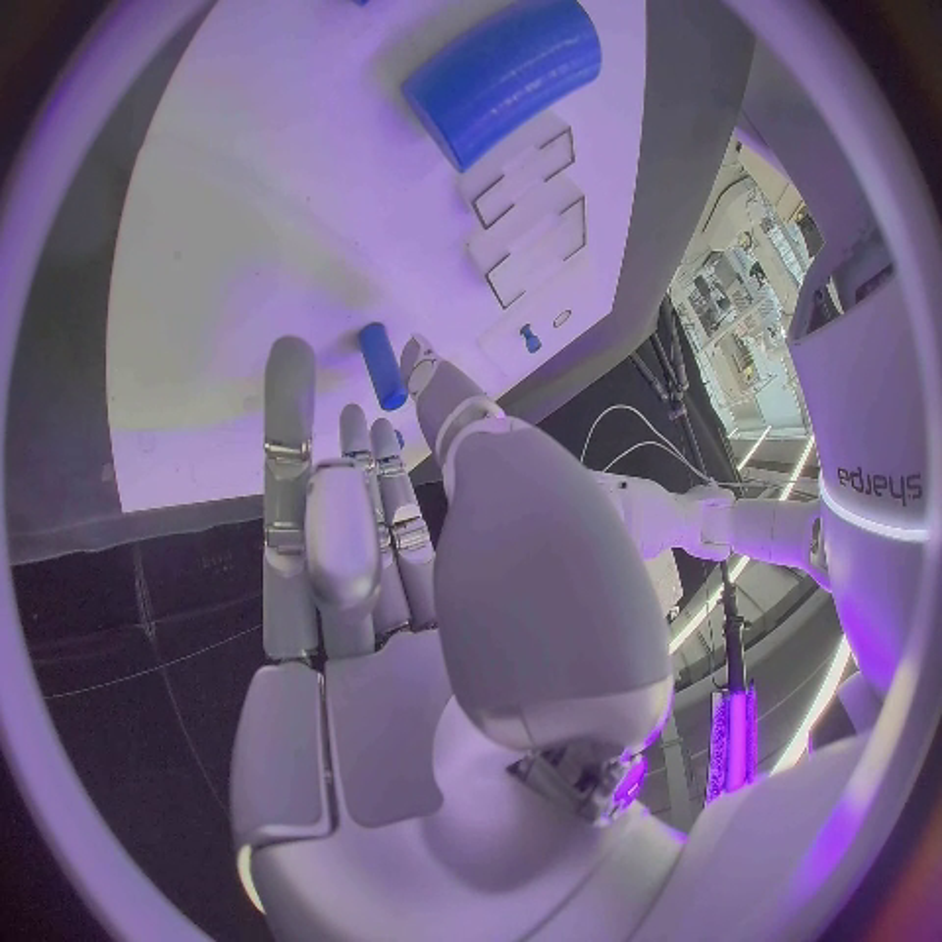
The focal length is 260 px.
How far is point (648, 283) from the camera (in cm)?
28.1
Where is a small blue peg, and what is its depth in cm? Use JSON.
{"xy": [383, 366], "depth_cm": 12.6}
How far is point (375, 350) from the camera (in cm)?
12.8
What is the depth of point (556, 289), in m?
0.20
